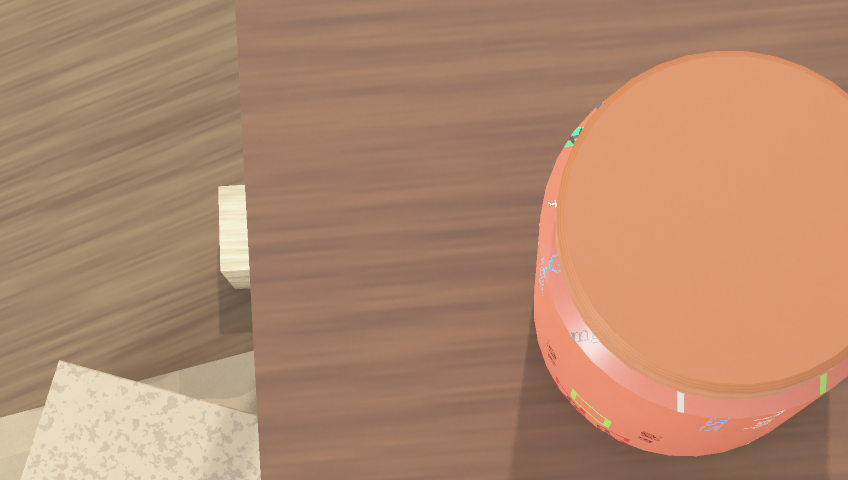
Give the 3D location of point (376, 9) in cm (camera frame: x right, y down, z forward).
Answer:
(-1.5, -7.3, 54.3)

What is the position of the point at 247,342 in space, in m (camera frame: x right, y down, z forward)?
(-0.099, 0.058, 0.961)

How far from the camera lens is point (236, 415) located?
2.894 ft

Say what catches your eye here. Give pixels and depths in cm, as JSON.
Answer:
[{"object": "jar", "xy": [699, 253], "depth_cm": 39.4}]

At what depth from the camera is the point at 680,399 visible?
405 mm

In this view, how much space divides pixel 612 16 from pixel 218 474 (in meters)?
0.422

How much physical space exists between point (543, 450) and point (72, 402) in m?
0.437

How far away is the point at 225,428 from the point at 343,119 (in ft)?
1.244

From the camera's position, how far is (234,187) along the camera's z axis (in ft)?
3.043

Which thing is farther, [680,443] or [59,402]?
[59,402]

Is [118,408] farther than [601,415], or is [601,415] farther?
[118,408]

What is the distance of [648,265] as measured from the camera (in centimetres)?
39.4

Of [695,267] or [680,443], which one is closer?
[695,267]

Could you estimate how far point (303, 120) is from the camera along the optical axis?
53.6 cm

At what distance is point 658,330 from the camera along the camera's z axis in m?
0.391

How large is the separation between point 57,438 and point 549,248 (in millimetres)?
529

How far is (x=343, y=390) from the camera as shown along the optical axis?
0.517 meters

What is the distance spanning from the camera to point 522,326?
0.518 meters
